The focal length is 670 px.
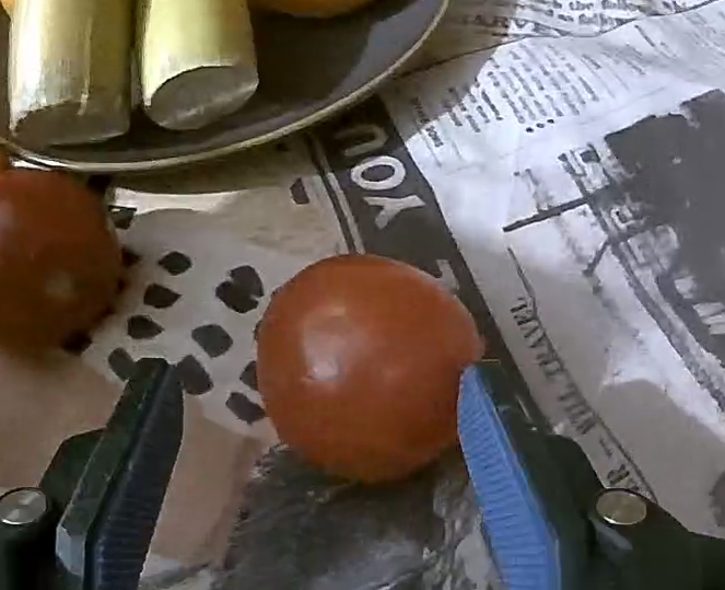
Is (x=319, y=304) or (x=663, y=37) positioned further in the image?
(x=663, y=37)

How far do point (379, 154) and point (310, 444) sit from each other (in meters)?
0.100

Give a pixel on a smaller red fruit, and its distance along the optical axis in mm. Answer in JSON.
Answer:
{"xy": [363, 366], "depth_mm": 121}

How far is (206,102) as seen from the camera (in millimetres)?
189

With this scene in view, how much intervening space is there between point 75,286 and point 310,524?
7.9 cm

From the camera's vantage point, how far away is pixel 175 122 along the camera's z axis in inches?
7.54

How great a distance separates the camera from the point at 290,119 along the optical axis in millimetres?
185

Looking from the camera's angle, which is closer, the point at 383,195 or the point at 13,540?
the point at 13,540

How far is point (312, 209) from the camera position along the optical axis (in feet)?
0.611

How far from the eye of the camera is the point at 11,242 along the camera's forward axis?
142 millimetres

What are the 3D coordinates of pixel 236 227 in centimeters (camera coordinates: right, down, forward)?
(-3.5, -1.9, 18.4)

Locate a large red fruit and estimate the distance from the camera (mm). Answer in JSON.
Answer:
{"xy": [30, 256], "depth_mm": 144}

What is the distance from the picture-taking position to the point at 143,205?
192mm

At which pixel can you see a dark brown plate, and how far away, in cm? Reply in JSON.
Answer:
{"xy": [429, 15], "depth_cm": 20.8}

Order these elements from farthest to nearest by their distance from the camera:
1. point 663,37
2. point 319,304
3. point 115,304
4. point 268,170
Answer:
point 663,37, point 268,170, point 115,304, point 319,304

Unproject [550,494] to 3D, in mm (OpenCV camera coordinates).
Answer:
(24, 26, 83)

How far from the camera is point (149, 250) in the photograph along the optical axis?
0.600 feet

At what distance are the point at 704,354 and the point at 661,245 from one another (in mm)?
35

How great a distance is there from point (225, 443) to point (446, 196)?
0.297 feet

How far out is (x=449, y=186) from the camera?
0.189m
